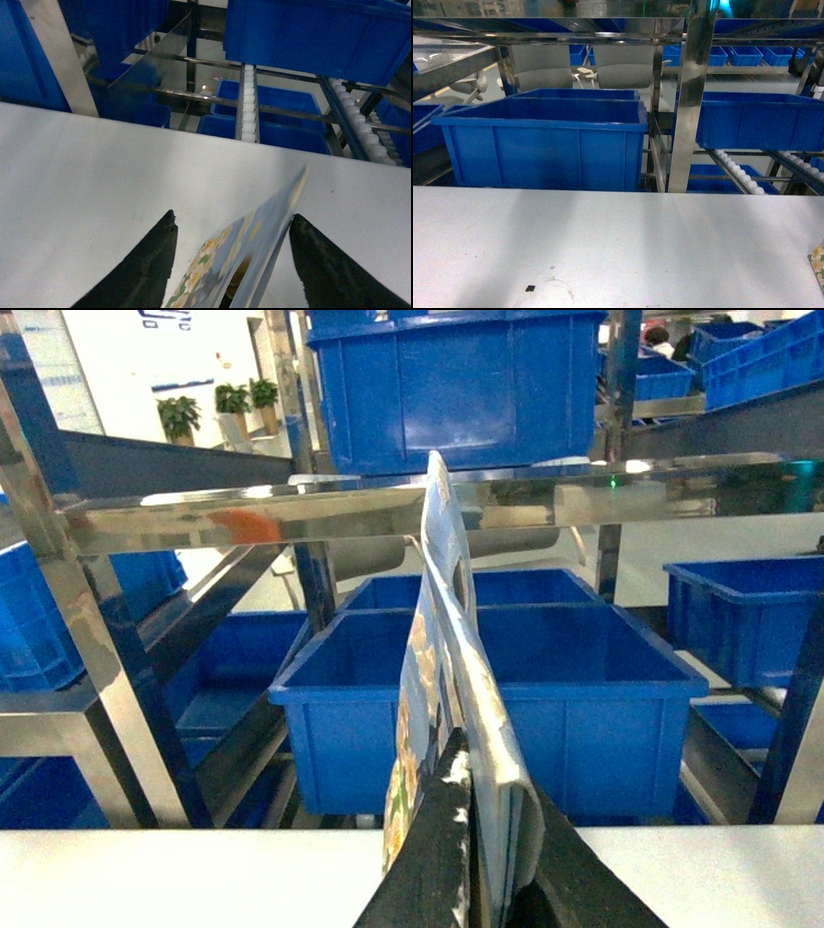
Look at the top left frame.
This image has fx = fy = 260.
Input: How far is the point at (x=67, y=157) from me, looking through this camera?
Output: The depth is 29.6 cm.
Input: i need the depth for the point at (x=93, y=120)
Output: Its depth is about 33.2 cm.
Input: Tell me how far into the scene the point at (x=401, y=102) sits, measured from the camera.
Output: I'd estimate 70.7 cm.
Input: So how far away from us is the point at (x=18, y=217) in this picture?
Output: I'd estimate 25.0 cm.
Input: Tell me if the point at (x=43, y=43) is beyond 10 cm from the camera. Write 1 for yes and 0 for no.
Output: 1
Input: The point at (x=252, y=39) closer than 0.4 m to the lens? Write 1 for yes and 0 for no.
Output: 0
